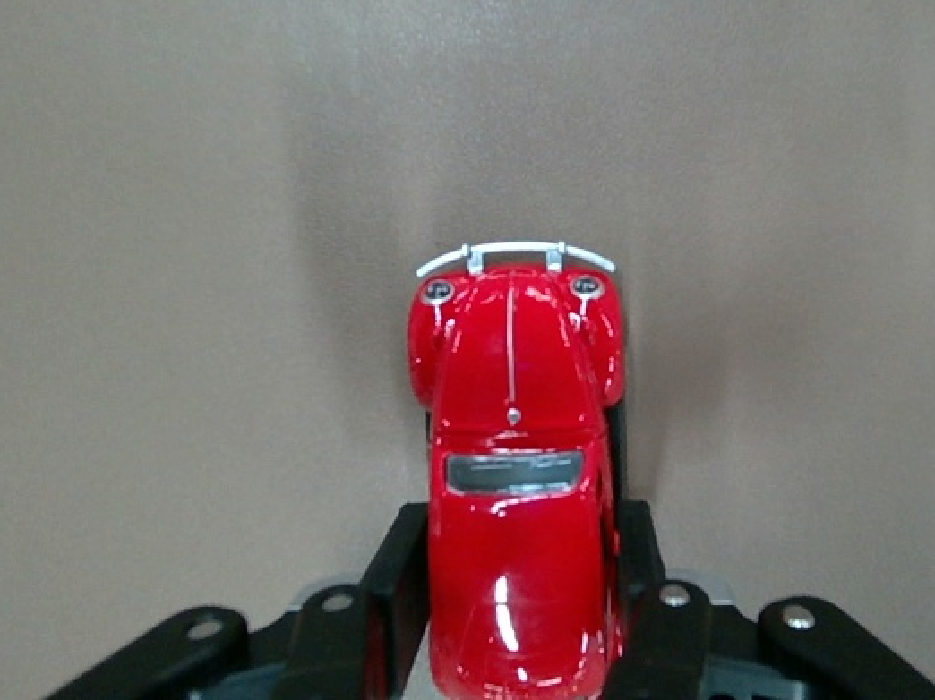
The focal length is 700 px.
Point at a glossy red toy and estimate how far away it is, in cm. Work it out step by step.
Location: (514, 342)
Edges: (430, 470), (613, 470)
Apparent span = 613 − 430 = 183 px
Actual span ≈ 3.7 cm
Depth = focal length × actual span ÷ apparent span = 700 × 3.7 ÷ 183 = 14.2 cm
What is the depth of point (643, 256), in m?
0.159
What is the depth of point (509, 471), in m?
0.136
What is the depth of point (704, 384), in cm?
16.2
